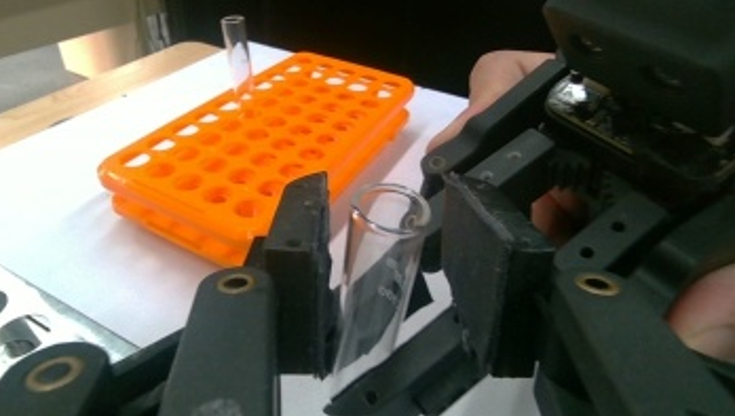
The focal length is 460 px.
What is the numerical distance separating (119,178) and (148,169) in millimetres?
18

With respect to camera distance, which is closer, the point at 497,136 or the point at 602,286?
the point at 602,286

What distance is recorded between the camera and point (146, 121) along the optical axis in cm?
40.9

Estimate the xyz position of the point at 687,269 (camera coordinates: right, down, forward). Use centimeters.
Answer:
(6.6, 1.3, 9.9)

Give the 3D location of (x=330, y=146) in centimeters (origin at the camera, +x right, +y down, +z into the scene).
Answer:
(-2.6, -4.2, 31.2)

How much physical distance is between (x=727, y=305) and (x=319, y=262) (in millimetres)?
86

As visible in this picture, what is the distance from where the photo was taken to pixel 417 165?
0.389m

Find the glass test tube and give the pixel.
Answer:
(379, 269)

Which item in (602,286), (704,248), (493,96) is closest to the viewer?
(602,286)

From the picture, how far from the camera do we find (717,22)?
0.278ft

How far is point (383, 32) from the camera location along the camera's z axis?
45.63 inches

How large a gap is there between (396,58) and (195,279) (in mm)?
1015

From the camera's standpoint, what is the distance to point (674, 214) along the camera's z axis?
11.2 cm

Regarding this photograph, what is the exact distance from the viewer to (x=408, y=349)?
0.106 metres

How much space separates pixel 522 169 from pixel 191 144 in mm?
233

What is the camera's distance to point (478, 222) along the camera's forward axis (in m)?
0.085

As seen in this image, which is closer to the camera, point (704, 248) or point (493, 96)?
point (704, 248)

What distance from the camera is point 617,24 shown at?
0.309 feet
